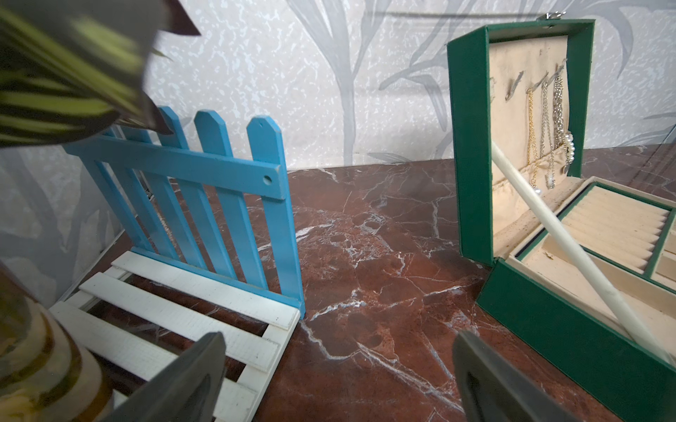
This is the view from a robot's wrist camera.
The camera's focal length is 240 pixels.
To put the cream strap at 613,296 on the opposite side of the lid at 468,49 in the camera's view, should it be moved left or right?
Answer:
Left
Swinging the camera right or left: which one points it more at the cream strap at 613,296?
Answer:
Right
